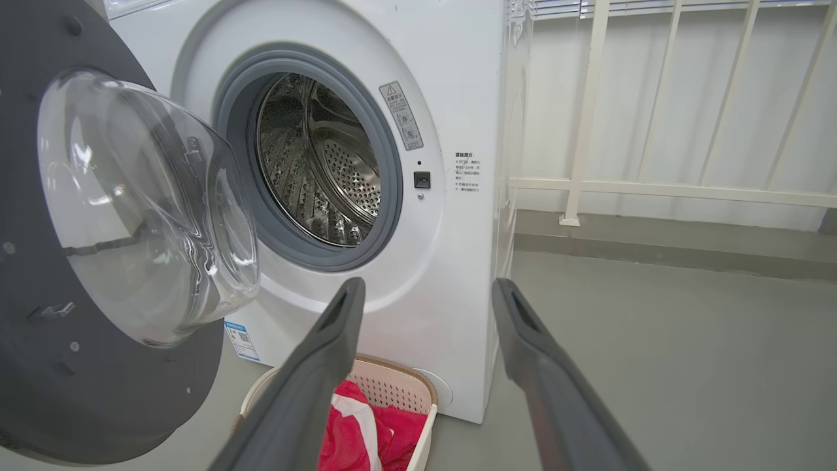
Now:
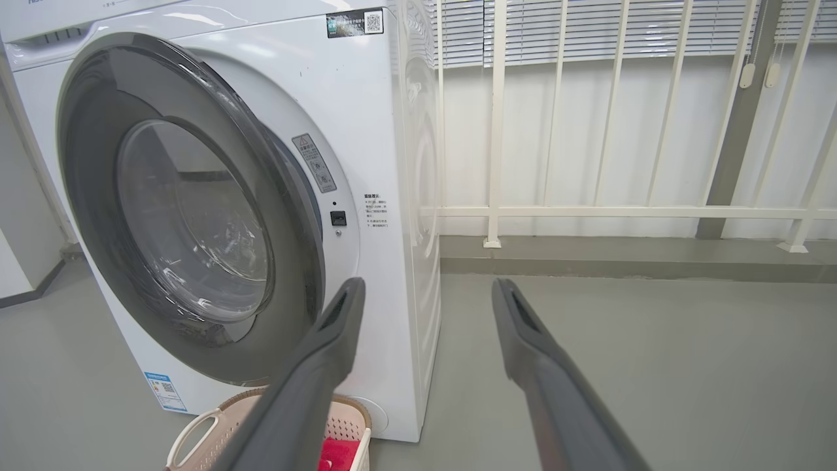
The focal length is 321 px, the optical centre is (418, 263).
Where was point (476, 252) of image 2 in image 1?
[551, 230]
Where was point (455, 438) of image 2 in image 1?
[520, 425]
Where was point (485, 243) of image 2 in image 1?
[561, 220]
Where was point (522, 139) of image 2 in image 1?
[617, 103]
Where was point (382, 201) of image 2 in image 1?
[476, 161]
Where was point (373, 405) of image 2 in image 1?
[438, 379]
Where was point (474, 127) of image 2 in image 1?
[562, 88]
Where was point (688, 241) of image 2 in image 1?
[808, 234]
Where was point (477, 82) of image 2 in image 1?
[571, 36]
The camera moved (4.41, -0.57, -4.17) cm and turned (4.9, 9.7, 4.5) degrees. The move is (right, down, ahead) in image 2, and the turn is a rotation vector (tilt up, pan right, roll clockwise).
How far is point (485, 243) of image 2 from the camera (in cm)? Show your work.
In image 1: (561, 220)
Lens distortion: small
Without the rotation = (561, 220) rotated by (-4.9, -9.7, -4.5) degrees = (497, 241)
Shift in x = 497 - 485 = 12 px
Pixels from centre = 497 - 418 = 79 px
Depth = (focal length * move right - pixels from centre * move ahead) / shift = (321 * 4.41 - 79 * (-4.17)) / 12 = (1415.61 - (-329.43)) / 12 = 1745.04 / 12 = 145.4 cm
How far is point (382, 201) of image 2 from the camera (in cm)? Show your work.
In image 1: (476, 161)
Lens distortion: small
Without the rotation = (476, 161) rotated by (-4.9, -9.7, -4.5) degrees = (414, 190)
Shift in x = 414 - 382 = 32 px
Pixels from centre = 414 - 418 = -4 px
Depth = (focal length * move right - pixels from centre * move ahead) / shift = (321 * 4.41 - (-4) * (-4.17)) / 32 = (1415.61 - 16.68) / 32 = 1398.93 / 32 = 43.7 cm
